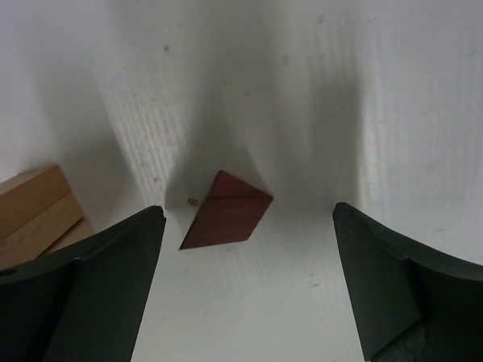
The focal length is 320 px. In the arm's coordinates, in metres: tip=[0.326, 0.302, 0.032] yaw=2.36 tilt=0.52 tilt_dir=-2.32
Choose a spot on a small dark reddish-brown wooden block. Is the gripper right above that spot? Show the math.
Small dark reddish-brown wooden block: pixel (234, 208)
Where the gripper would land: (248, 211)
Offset right in the image ≈ -0.006 m
Offset up in the image ≈ 0.006 m
Image right, in the arm's axes = (cos(yaw), sin(yaw)) = (cos(2.36), sin(2.36)) = (-0.710, 0.704)
Image up, in the arm's axes = (-sin(yaw), cos(yaw)) = (-0.704, -0.710)
Move = offset right × image right + offset up × image up = -0.006 × (-0.710, 0.704) + 0.006 × (-0.704, -0.710) = (0.000, -0.008) m
Goal = tip + move = (0.326, 0.302) + (0.000, -0.008) = (0.326, 0.294) m
Length of the move = √(0.000² + (-0.008)²) = 0.008 m
Lined up (within 0.02 m)? 0.008 < 0.02, so yes
